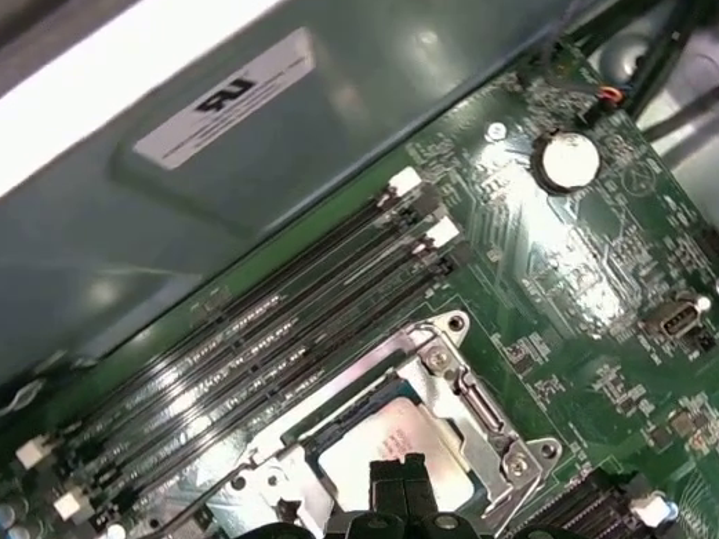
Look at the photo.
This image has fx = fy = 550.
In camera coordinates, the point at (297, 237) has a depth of nineteen centimetres.
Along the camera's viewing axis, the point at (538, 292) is nineteen centimetres out.
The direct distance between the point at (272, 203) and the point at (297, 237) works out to three centimetres.
